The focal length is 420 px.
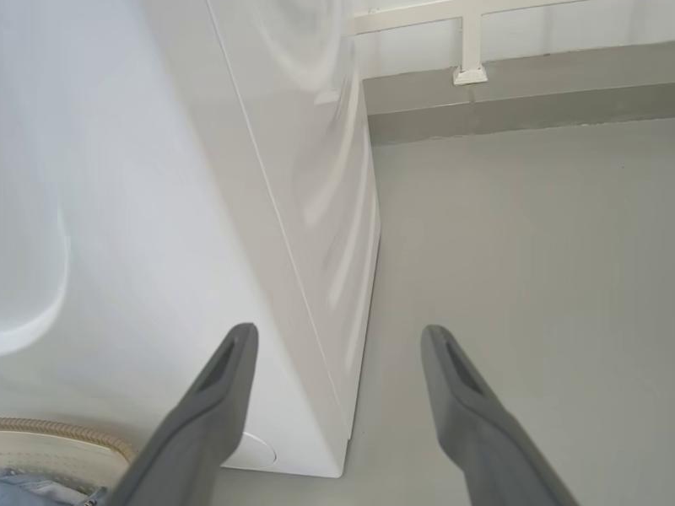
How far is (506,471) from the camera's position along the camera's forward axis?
0.214 ft

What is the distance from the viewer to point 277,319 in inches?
9.15

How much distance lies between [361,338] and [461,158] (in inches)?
19.34

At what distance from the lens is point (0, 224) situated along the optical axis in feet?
0.770

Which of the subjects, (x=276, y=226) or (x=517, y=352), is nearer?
(x=276, y=226)

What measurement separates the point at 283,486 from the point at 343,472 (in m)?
0.063

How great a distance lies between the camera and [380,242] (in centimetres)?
67.4

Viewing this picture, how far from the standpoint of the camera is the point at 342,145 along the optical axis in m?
0.407

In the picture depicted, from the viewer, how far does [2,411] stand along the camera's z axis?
390 mm

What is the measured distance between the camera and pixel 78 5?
130 mm

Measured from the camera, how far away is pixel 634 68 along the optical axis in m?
0.862

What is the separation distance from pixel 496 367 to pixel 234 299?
0.362 meters

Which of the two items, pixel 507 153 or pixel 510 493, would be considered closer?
pixel 510 493

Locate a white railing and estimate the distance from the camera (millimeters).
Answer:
(471, 24), 843 millimeters

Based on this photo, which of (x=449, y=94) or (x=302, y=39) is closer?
(x=302, y=39)

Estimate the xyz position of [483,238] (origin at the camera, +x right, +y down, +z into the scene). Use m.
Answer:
(0.221, -0.021, 0.642)

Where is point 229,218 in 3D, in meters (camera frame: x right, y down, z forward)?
(-0.048, -0.015, 0.185)
